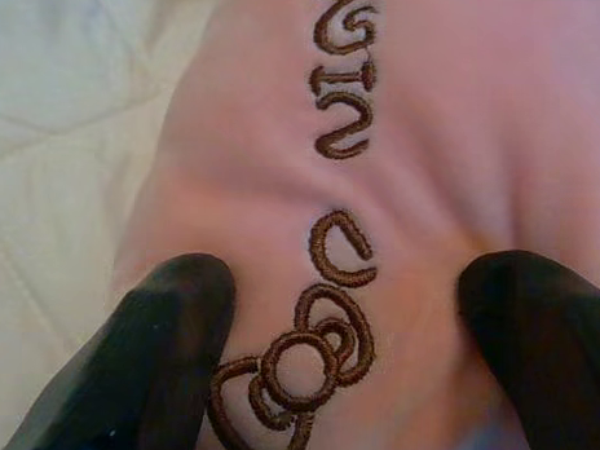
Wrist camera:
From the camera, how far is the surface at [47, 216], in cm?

18 cm, roughly.

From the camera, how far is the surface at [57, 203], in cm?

18 cm, roughly.

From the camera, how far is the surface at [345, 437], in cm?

9 cm, roughly.

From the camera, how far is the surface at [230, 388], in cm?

9 cm, roughly.

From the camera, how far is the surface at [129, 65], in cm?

22 cm, roughly.

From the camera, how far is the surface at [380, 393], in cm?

9 cm, roughly.

